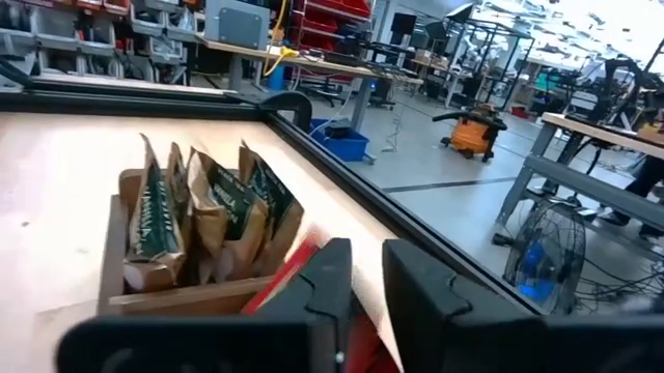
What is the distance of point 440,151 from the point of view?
3.697 metres

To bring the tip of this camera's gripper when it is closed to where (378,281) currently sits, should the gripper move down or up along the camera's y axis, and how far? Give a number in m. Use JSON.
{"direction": "down", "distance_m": 0.051}

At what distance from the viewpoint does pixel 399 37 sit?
175.51 inches

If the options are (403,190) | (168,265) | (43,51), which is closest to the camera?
(168,265)

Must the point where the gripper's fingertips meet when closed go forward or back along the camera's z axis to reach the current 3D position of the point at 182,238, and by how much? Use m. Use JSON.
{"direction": "forward", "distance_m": 0.024}

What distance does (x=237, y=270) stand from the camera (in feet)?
0.527

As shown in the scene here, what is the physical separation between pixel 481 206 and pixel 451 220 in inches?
19.21

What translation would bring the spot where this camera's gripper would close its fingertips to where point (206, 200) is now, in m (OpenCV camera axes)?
(-0.068, -0.013, 0.043)

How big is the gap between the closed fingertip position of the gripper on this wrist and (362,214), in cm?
22.7

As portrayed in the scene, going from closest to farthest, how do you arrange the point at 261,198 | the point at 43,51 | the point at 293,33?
1. the point at 261,198
2. the point at 43,51
3. the point at 293,33

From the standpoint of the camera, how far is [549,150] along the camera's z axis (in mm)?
2438

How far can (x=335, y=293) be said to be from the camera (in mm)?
66

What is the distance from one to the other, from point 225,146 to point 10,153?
191mm

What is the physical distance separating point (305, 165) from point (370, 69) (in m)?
2.316

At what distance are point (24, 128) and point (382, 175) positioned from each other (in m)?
2.497

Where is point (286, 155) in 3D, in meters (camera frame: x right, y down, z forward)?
(-0.061, -0.041, 0.426)

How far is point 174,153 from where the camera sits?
171 millimetres

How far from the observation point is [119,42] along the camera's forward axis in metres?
1.714

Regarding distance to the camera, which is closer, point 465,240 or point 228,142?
point 228,142

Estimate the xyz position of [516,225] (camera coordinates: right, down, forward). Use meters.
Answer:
(1.304, 0.270, 2.394)

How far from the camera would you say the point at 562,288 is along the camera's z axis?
1.397 metres

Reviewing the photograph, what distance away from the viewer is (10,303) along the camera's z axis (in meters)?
0.167

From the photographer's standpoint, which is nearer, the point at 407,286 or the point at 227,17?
the point at 407,286

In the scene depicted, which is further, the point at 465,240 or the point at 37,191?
the point at 465,240

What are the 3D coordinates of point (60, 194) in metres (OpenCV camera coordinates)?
(-0.209, 0.005, 0.252)

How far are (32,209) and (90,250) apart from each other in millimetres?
63

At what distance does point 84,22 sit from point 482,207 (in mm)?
2733
